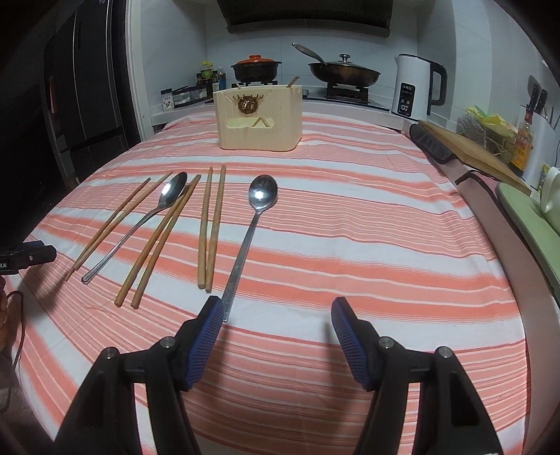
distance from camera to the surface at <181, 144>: 0.465 m
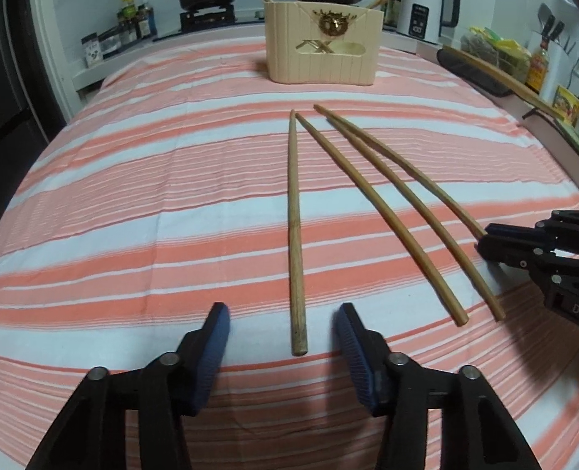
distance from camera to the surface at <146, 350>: 0.107 m
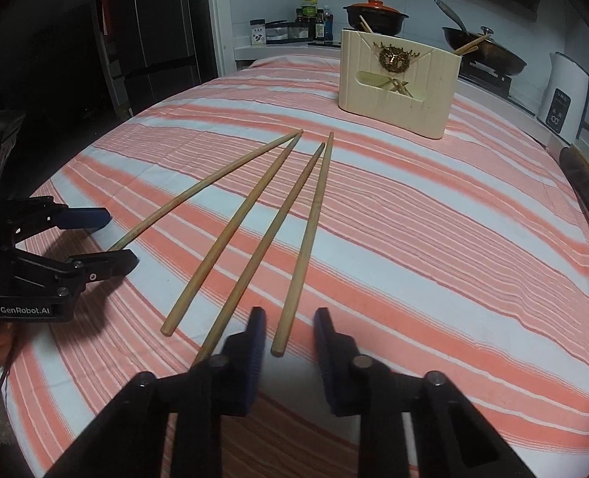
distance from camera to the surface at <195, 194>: 0.198 m
